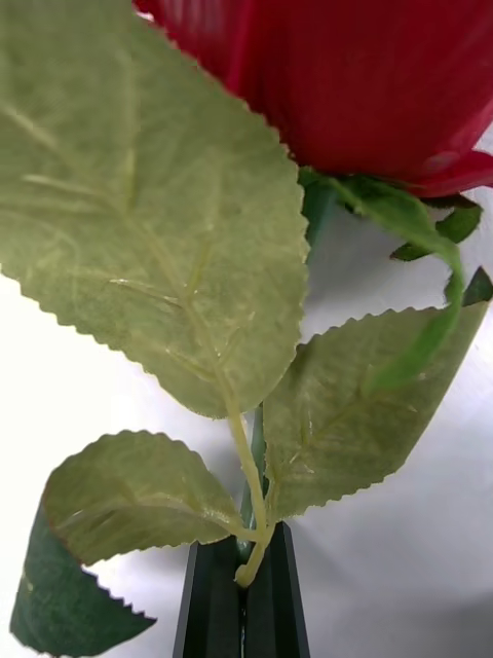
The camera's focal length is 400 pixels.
Range to the point at [357, 243] in centimeters? Digits only. -> 9.8
distance from the point at [437, 641] to the point at [310, 622] in centimeters? Digits only. -> 3.5
Find the distance between the point at [391, 257] and the camera. Give it in centimeters. Digits only. -> 9.8
What distance separates the point at [399, 633] from the camera in centimeters? Digits only. -> 10.8
